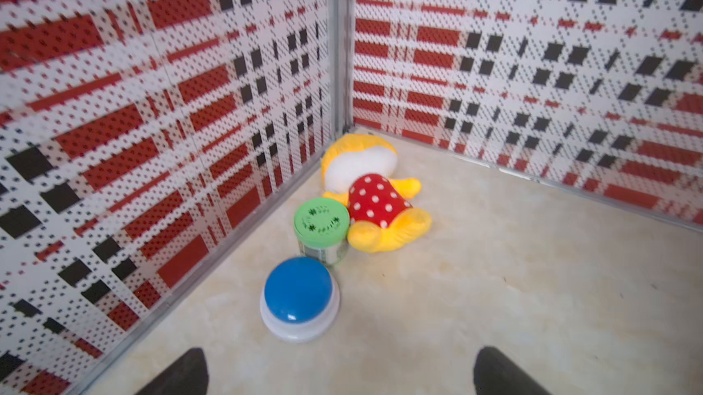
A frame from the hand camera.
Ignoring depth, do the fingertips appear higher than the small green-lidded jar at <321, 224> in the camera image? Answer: No.
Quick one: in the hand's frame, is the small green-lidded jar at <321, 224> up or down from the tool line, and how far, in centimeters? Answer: 7.7 centimeters down.
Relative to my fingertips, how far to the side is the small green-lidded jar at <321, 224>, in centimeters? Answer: 2.1 centimeters to the left.
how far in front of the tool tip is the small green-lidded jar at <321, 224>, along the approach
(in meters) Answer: Around 0.224 meters.
